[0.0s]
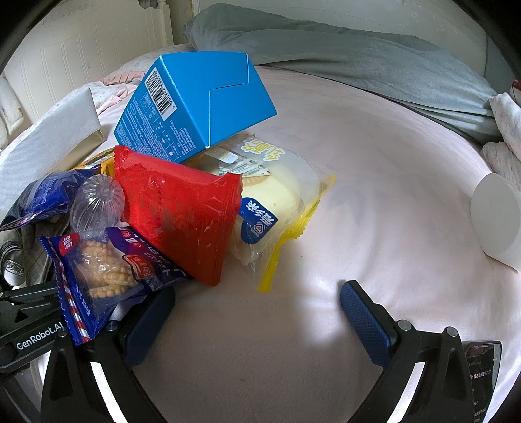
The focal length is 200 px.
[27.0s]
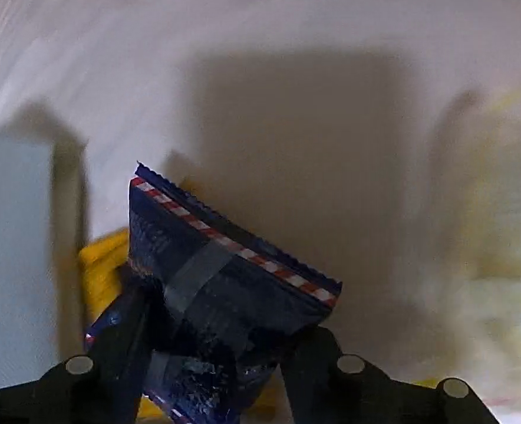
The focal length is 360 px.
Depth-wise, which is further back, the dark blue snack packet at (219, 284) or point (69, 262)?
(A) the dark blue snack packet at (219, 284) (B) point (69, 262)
B
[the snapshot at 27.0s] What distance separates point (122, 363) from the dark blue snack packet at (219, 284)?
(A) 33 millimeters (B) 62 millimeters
A
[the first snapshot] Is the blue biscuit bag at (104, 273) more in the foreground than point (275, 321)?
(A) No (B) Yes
B
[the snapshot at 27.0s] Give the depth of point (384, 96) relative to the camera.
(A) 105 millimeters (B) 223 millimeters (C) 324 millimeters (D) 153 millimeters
A
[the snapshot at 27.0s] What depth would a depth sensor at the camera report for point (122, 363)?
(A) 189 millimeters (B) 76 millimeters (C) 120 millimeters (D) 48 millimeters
B
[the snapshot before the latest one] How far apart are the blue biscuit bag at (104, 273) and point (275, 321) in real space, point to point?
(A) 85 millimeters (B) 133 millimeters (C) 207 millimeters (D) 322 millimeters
A
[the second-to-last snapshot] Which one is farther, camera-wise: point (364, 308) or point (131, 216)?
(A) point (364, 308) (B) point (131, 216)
B
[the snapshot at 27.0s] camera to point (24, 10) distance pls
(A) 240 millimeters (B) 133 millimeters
A
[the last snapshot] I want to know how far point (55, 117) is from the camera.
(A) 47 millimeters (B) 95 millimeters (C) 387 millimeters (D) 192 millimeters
D
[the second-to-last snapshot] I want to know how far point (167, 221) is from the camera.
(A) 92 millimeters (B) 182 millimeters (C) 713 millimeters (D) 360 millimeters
A
